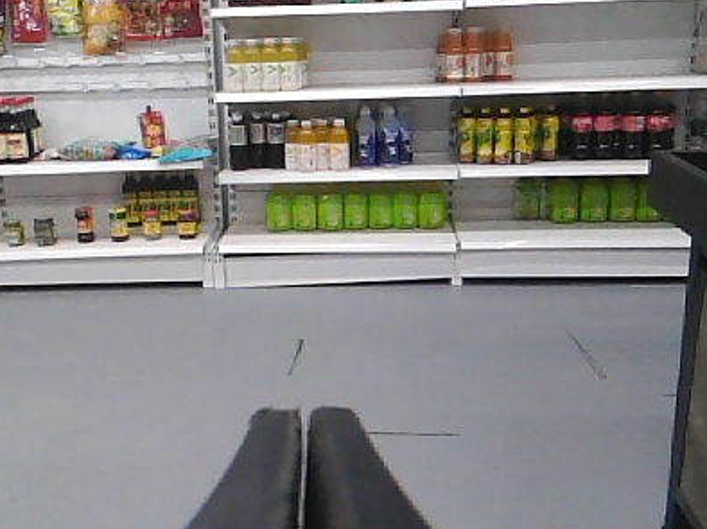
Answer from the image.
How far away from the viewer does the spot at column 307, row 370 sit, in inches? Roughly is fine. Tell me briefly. The depth of the spot at column 307, row 370 is 99 in.
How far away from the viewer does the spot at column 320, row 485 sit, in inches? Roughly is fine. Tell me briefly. The depth of the spot at column 320, row 485 is 4 in.
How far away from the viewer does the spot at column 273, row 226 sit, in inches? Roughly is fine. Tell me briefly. The depth of the spot at column 273, row 226 is 134 in.
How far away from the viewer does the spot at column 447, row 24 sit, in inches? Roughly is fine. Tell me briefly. The depth of the spot at column 447, row 24 is 132 in.
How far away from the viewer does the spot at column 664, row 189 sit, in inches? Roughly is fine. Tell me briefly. The depth of the spot at column 664, row 189 is 56 in.
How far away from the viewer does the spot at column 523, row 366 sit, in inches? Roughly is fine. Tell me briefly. The depth of the spot at column 523, row 366 is 100 in.
